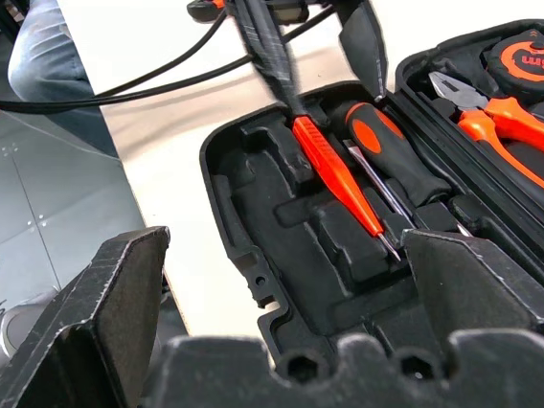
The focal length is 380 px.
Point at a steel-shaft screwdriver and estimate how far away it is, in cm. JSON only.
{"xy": [390, 144], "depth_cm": 23.7}
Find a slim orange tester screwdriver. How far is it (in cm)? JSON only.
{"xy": [332, 168], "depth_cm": 23.0}
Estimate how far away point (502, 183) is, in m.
0.209
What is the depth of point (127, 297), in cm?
7.1
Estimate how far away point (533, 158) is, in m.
0.226
